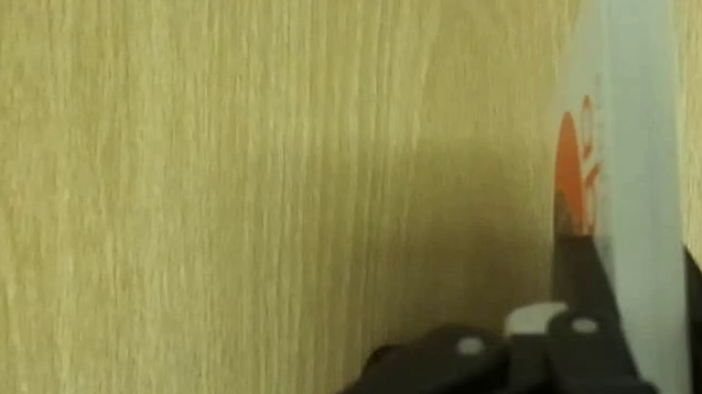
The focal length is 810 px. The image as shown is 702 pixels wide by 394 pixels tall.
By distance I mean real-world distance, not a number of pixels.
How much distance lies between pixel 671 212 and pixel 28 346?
11.08 inches

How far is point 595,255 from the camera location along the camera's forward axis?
149 millimetres

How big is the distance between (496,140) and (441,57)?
4.4cm

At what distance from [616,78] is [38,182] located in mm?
263

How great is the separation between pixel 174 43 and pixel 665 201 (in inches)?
9.86

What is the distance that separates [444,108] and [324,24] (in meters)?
0.062

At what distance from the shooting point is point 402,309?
35.7cm

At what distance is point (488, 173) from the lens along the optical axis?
1.173ft

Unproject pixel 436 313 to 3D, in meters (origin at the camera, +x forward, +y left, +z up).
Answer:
(0.359, -0.038, -0.052)

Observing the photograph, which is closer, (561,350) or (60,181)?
(561,350)

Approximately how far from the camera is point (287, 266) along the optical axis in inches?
13.81

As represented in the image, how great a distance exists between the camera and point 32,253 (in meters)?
0.339

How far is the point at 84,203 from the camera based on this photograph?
0.340 metres

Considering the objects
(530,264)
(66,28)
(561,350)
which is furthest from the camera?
(530,264)

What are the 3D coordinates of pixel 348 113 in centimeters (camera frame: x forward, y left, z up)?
(35.0, 0.0, 3.6)

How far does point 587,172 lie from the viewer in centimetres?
15.5

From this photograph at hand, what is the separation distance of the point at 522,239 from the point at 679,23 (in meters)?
0.127

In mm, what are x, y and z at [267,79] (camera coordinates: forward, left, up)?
(345, 34, 49)

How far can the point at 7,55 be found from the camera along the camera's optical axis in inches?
13.15

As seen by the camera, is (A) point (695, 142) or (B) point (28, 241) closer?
(B) point (28, 241)

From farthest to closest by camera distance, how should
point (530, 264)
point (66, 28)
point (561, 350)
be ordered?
point (530, 264)
point (66, 28)
point (561, 350)

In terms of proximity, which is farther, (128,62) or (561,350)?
(128,62)

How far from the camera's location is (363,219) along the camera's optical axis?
353 millimetres
